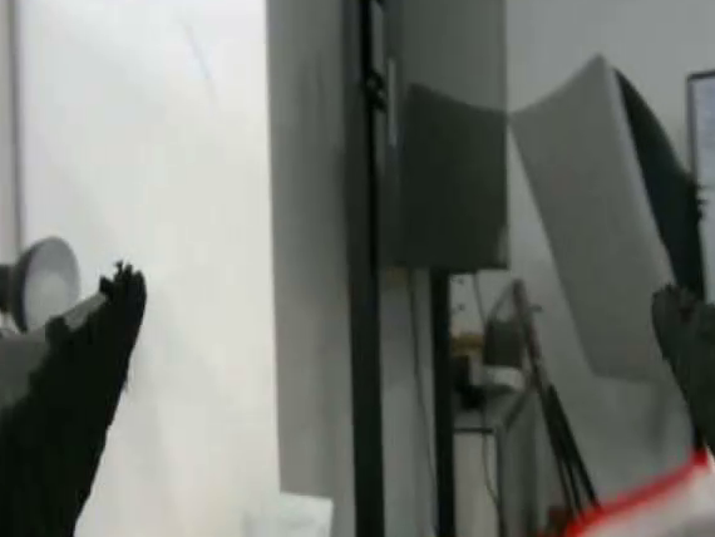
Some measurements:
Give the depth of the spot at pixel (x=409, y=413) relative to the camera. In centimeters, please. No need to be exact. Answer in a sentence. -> Relative to the camera, the spot at pixel (x=409, y=413) sits at a depth of 141 cm.
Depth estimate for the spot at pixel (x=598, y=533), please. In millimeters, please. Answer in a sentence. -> From where the picture was taken, the spot at pixel (x=598, y=533) is about 333 mm away.
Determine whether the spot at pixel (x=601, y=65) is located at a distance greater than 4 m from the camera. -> No
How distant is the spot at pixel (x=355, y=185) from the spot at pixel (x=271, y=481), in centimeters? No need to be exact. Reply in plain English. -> Straight-line distance, the spot at pixel (x=271, y=481) to the spot at pixel (x=355, y=185): 37 cm.
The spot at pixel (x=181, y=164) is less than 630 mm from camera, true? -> No
